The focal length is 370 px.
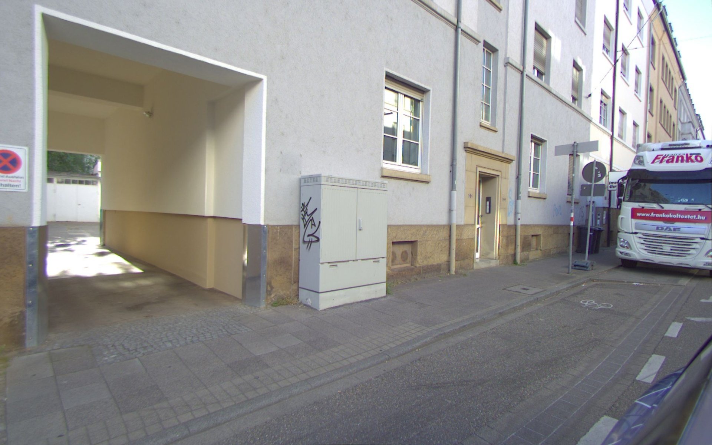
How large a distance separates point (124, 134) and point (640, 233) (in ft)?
48.8

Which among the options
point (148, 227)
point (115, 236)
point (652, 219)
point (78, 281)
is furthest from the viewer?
point (115, 236)

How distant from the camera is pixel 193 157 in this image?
21.6ft

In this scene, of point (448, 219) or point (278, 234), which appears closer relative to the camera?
point (278, 234)

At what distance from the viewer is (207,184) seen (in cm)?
622

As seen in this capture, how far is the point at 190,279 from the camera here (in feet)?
22.4

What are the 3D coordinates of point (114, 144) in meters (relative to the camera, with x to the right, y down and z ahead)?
(-7.26, -2.18, 11.28)

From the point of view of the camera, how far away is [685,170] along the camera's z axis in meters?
9.97

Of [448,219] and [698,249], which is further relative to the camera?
[698,249]

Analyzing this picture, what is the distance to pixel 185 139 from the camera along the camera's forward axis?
6.88m

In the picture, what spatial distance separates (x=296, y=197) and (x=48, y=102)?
9.81 ft

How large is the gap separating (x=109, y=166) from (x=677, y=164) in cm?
1683

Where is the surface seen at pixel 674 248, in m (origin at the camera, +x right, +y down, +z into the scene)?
(8.78, 0.80, 9.98)

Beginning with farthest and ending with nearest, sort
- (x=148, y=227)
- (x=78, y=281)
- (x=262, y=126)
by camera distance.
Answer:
(x=148, y=227) > (x=78, y=281) > (x=262, y=126)

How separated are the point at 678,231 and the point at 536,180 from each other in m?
3.98

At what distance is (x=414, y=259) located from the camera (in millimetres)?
7604

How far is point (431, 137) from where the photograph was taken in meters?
7.76

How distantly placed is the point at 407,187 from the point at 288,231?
288 centimetres

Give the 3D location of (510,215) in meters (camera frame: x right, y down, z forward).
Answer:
(4.54, -0.08, 10.50)

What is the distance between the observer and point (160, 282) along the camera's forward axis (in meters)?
6.51

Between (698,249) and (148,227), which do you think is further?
(698,249)

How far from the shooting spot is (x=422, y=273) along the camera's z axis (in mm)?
7598

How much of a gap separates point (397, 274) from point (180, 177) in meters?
4.52
